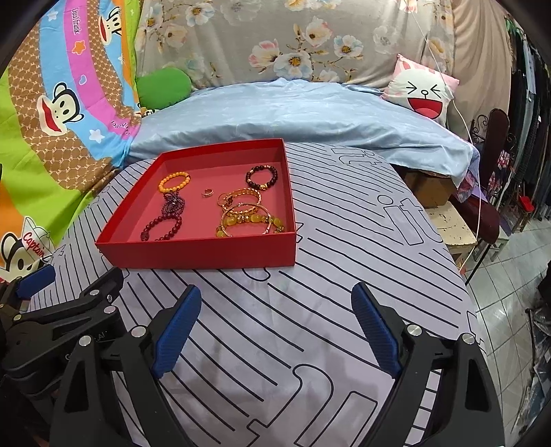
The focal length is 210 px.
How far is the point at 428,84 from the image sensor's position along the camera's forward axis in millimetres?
668

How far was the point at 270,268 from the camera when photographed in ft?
0.730

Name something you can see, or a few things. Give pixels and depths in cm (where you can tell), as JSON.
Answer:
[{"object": "blue quilt", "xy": [293, 113], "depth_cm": 55.1}, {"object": "white cartoon pillow", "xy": [424, 93], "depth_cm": 69.9}, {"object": "shallow red tray", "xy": [200, 253], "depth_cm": 20.1}, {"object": "green cushion", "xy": [162, 86], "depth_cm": 83.7}, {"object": "tiled floor", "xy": [510, 309]}]

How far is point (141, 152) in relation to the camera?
51.3 cm

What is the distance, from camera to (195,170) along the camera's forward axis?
1.262 feet

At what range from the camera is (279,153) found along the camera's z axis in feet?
1.227

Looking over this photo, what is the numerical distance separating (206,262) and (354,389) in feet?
0.615

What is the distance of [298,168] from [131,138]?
21.66 inches

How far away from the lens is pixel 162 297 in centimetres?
20.0

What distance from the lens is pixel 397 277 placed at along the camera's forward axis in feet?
0.658

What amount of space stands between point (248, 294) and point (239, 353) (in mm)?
61

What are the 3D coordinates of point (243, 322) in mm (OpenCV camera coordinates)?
(-30, 83, 181)

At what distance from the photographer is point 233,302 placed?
19.6 cm

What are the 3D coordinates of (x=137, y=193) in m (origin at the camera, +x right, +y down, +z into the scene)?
(-0.223, -0.062, 0.287)

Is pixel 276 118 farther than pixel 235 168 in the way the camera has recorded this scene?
Yes

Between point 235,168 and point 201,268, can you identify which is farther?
point 235,168

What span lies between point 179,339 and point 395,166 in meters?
0.626

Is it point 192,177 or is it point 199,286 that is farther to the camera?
point 192,177
